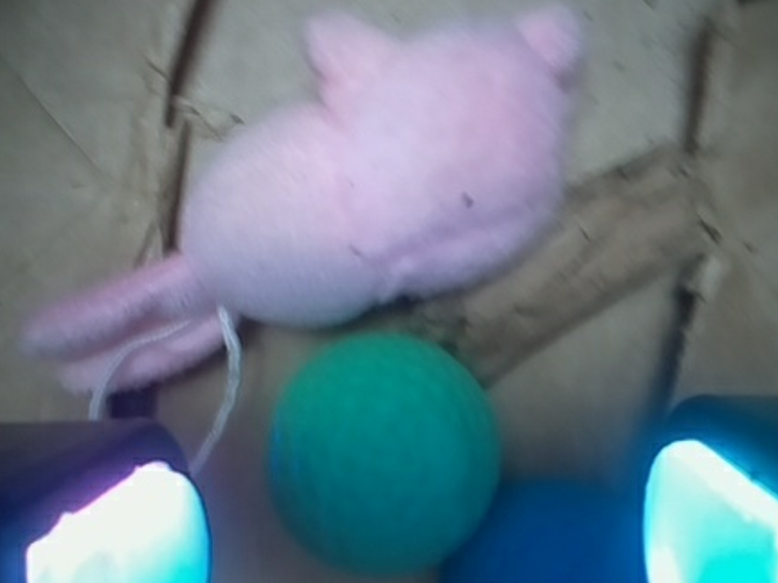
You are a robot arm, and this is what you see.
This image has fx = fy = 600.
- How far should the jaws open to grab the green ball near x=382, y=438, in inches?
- ~1.5 inches.
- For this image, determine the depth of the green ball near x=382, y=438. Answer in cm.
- ~8.9 centimeters.
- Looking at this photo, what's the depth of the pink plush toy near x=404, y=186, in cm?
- ~8.3 centimeters.
